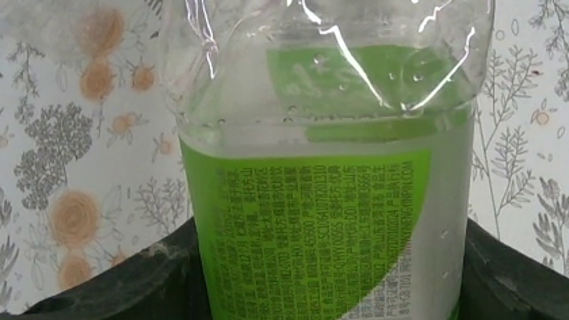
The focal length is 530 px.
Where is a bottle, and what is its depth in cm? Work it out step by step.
Pixel: (329, 15)
Opposite edges: (182, 138), (472, 138)
Size in pixels = 472 − 182 = 290 px
Real size ≈ 4.7 cm
Distance = focal length × real size / size in pixels = 530 × 4.7 / 290 = 8.6 cm
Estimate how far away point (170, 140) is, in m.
0.390
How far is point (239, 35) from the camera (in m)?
0.080
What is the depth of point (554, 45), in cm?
35.0
